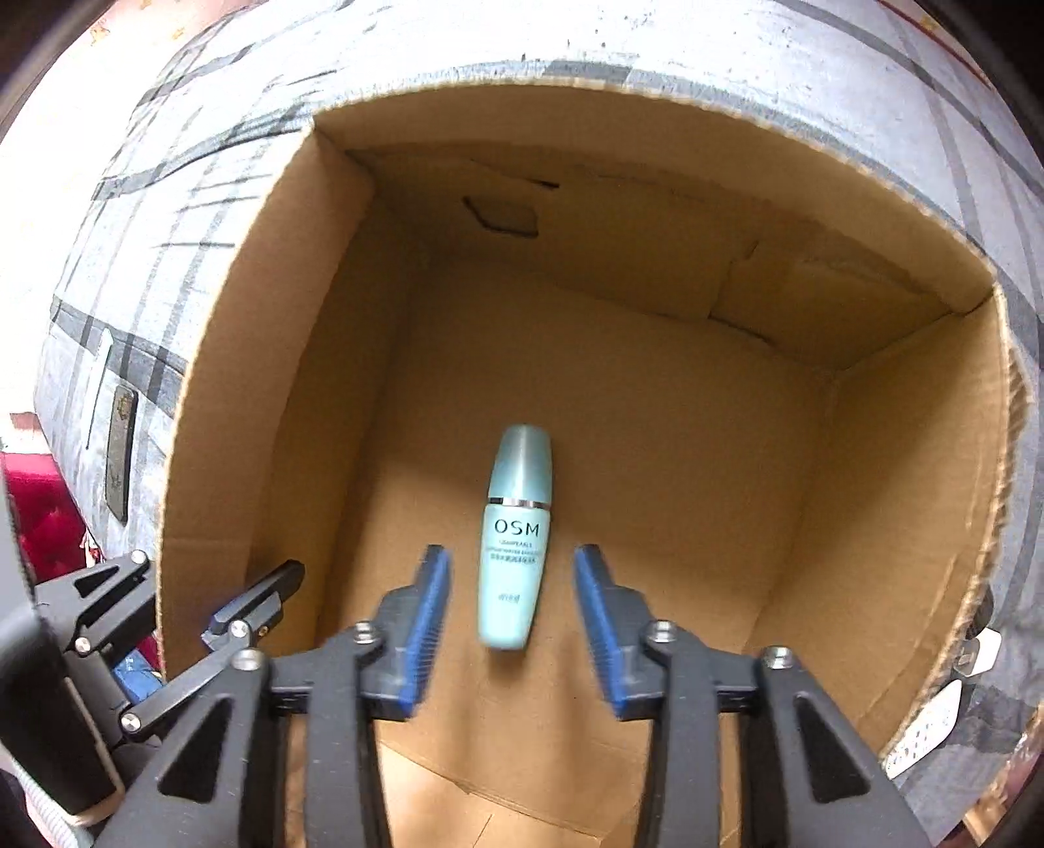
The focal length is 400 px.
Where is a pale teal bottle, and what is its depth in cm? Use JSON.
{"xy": [516, 542], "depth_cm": 15.2}
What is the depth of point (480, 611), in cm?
15.2
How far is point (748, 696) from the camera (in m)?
0.062
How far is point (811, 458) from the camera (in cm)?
14.4
